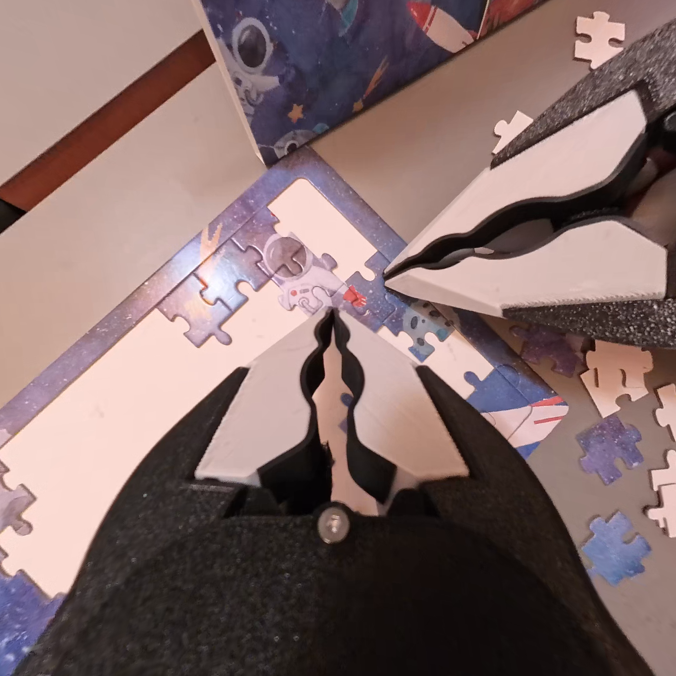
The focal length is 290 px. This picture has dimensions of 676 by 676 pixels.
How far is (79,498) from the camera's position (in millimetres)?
147

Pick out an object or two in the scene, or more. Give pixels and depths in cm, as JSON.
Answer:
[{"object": "puzzle tray", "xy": [106, 385], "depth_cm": 15.2}, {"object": "printed box", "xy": [328, 70], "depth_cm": 13.9}]

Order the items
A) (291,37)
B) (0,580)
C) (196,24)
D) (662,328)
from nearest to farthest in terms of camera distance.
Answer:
(662,328) < (291,37) < (0,580) < (196,24)

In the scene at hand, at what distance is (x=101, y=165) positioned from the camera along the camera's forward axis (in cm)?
15.9

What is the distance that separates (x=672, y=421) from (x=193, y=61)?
345mm

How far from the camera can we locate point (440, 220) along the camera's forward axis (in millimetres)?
126

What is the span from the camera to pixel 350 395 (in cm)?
15.8

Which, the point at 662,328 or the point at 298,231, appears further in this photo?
the point at 298,231

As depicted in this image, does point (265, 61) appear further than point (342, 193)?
No

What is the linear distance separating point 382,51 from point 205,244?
5.33 inches

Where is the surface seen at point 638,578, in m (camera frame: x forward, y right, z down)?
(0.157, 0.164, 0.132)

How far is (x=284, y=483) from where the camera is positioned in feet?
0.224

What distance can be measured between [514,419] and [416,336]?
7.2cm

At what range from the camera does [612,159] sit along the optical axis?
0.088 meters

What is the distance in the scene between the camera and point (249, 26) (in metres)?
0.110

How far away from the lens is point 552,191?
9.8 centimetres

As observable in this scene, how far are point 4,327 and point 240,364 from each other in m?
0.125

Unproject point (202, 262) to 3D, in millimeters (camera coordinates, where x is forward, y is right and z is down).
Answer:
(159, -75, -41)
